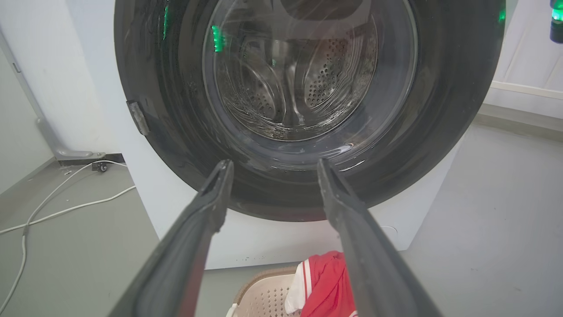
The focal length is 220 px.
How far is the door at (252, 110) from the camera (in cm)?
31.0
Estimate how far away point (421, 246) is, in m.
0.613
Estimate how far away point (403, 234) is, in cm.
52.9
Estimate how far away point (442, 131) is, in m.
0.328
